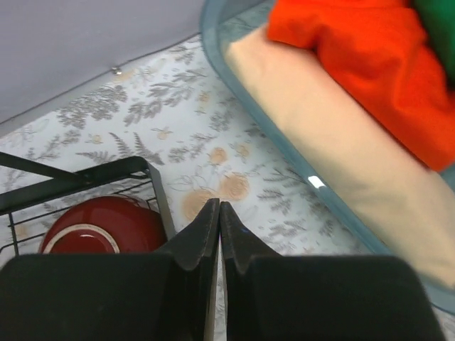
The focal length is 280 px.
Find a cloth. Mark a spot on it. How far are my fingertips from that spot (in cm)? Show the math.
Where the fingertips would meet: pixel (219, 206), depth: about 14.9 cm
Cloth: pixel (368, 42), depth: about 22.2 cm
Ahead = object depth - fingertip depth = 22.2 - 14.9 = 7.3 cm
Right of the fingertips: about 12.0 cm
Down from the fingertips: about -12.3 cm
Total distance = sqrt(ahead^2 + right^2 + down^2) = sqrt(7.3^2 + 12.0^2 + (-12.3)^2) = 18.7 cm
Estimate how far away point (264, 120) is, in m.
0.233
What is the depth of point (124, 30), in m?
0.302
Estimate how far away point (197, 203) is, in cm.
29.2
